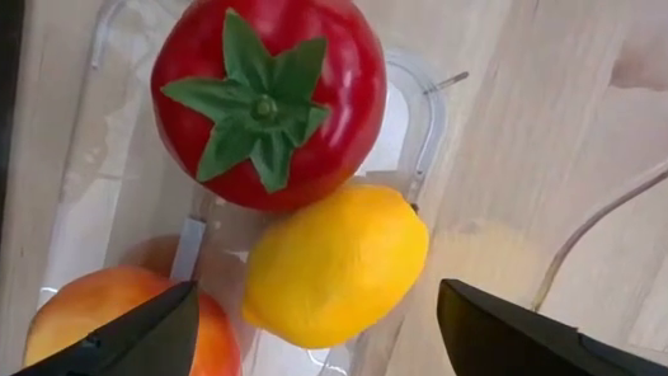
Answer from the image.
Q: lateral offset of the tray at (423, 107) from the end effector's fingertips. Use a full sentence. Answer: The horizontal offset in the image from the tool tip to the tray at (423, 107) is 1.9 inches right.
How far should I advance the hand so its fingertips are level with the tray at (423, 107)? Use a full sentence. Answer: The forward distance from the fingertips along the tool axis to the tray at (423, 107) is 3.1 inches.
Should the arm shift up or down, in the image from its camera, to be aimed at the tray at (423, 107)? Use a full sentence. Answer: In the wrist camera image, pointing straight at the tray at (423, 107) requires the gripper to move up.
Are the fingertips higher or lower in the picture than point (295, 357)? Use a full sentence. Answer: In the picture, the fingertips appear higher than point (295, 357).
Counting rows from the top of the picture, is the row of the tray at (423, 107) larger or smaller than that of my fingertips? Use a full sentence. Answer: The row number is smaller for the tray at (423, 107).
